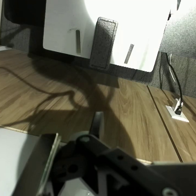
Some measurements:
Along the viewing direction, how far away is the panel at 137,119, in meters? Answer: Depth: 0.752 m.
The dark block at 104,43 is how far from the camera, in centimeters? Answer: 48.0 cm.
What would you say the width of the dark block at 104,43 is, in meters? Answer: roughly 0.049 m
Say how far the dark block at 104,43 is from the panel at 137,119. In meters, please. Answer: Roughly 0.359 m.
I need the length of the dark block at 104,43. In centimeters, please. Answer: It measures roughly 12.2 cm.
